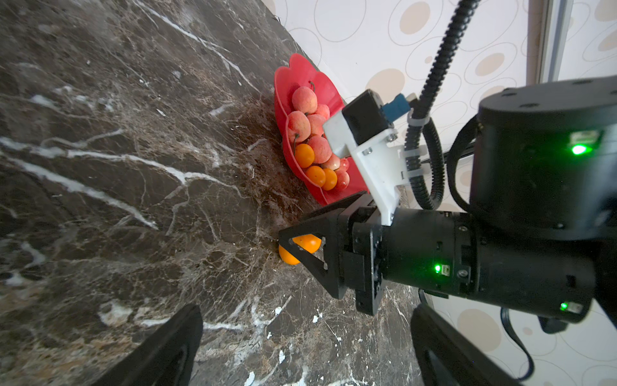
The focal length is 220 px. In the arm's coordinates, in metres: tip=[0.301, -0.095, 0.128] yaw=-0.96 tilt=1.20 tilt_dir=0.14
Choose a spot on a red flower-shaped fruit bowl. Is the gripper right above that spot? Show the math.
Red flower-shaped fruit bowl: pixel (286, 76)
Where the gripper would land: (184, 318)
Gap right in the picture ≈ 0.041 m
Gap up in the picture ≈ 0.271 m
Picture right, in the arm's axes = (cos(yaw), sin(yaw)) = (cos(-0.96), sin(-0.96)) = (0.574, -0.819)
Picture up, in the arm's axes = (-sin(yaw), cos(yaw)) = (0.819, 0.574)
Move = gap right · picture right + gap up · picture up = 0.041 · (0.574, -0.819) + 0.271 · (0.819, 0.574) = (0.245, 0.122) m
New position = tip + move = (0.301, -0.095) + (0.245, 0.122) = (0.546, 0.027) m
Distance to move = √(0.245² + 0.122²) = 0.274 m
Lined up (within 0.02 m)? 0.274 ≥ 0.02, so no
